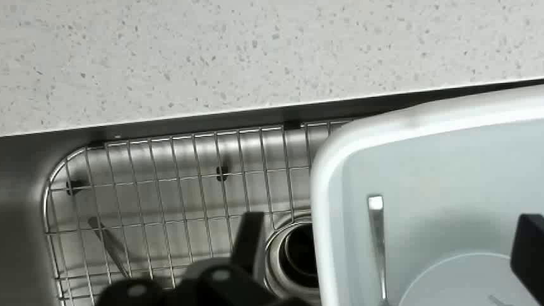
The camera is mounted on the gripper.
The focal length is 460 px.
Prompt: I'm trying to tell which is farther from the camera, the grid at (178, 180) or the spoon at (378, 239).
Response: The grid, I'd say.

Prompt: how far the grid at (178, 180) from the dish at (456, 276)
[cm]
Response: Looks like 34.9 cm.

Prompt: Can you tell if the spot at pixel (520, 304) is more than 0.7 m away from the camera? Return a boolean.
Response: false

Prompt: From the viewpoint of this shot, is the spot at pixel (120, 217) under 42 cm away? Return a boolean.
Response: false

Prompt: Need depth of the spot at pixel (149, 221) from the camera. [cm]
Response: Somewhere near 60.4 cm.

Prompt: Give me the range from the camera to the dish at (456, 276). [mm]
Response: Around 495 mm.

